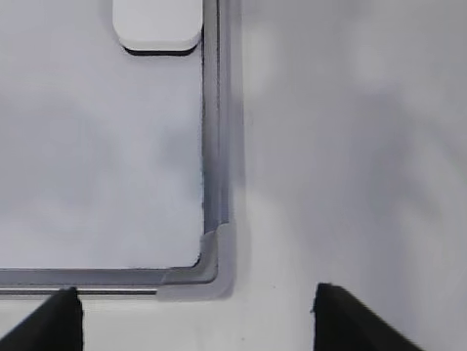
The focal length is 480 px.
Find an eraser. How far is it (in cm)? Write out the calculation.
Location: (157, 24)
Endpoints: (113, 27), (201, 27)
Apparent size = 201 - 113 = 88 px
Real size: about 6.0 cm
Depth = focal length * real size / apparent size = 480 * 6.0 / 88 = 32.7 cm
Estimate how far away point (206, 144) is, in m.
0.332
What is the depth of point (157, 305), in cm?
30.9
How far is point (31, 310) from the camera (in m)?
0.306
